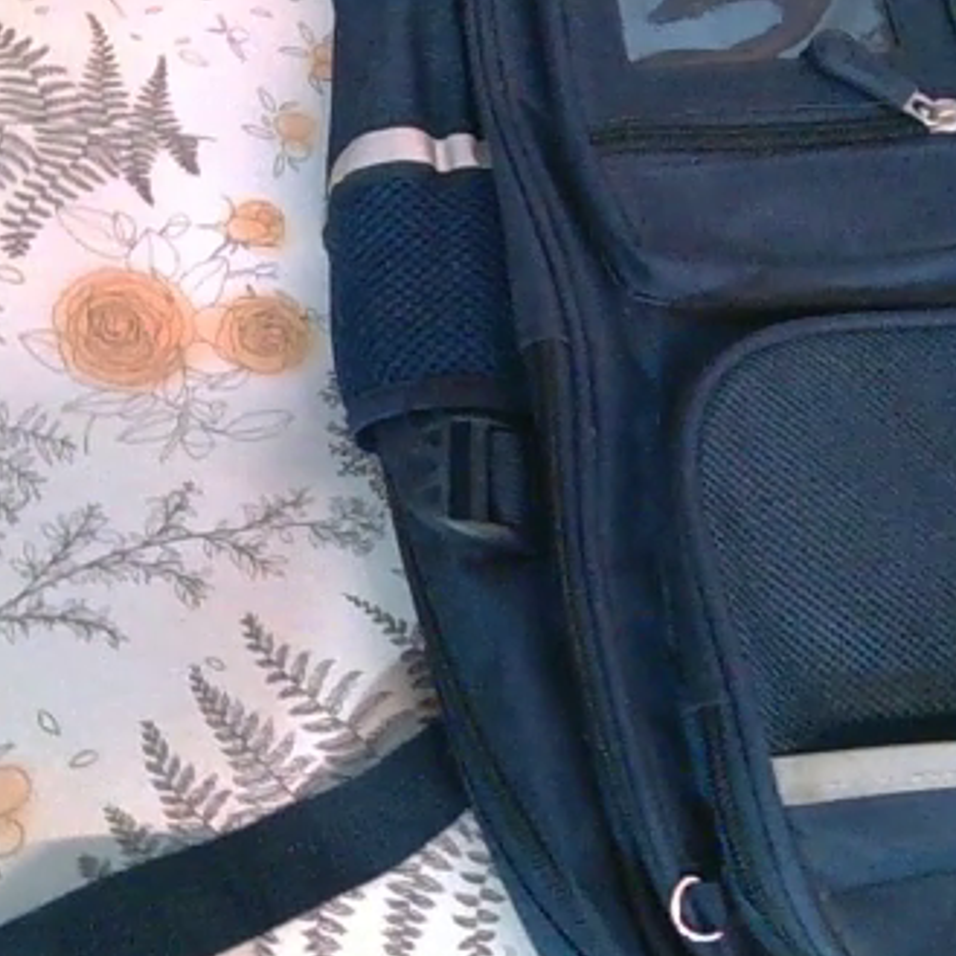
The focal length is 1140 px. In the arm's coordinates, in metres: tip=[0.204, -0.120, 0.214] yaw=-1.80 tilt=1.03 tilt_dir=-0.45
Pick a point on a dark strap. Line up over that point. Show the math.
Dark strap: pixel (85, 951)
Where the gripper would land: (149, 936)
Offset right in the picture ~ -0.014 m
Offset up in the picture ~ -0.003 m
Picture right, in the arm's axes = (cos(yaw), sin(yaw)) = (cos(-1.80), sin(-1.80)) = (-0.227, -0.974)
Picture up, in the arm's axes = (-sin(yaw), cos(yaw)) = (0.974, -0.227)
Move = offset right * picture right + offset up * picture up = -0.014 * (-0.227, -0.974) + (-0.003) * (0.974, -0.227) = (0.000, 0.014) m
Goal = tip + move = (0.204, -0.120) + (0.000, 0.014) = (0.204, -0.106) m
Distance to move = sqrt(0.000**2 + 0.014**2) = 0.014 m
Lined up to begin with (within 0.02 m)? 0.014 < 0.02, so yes
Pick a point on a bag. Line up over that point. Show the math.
Bag: pixel (841, 231)
Where the gripper would land: (149, 936)
Offset right in the picture ~ 0.139 m
Offset up in the picture ~ 0.155 m
Picture right, in the arm's axes = (cos(yaw), sin(yaw)) = (cos(-1.80), sin(-1.80)) = (-0.227, -0.974)
Picture up, in the arm's axes = (-sin(yaw), cos(yaw)) = (0.974, -0.227)
Move = offset right * picture right + offset up * picture up = 0.139 * (-0.227, -0.974) + 0.155 * (0.974, -0.227) = (0.119, -0.171) m
Goal = tip + move = (0.204, -0.120) + (0.119, -0.171) = (0.323, -0.291) m
Distance to move = sqrt(0.119**2 + (-0.171)**2) = 0.208 m
Lined up to begin with (within 0.02 m)? 0.208 >= 0.02, so no
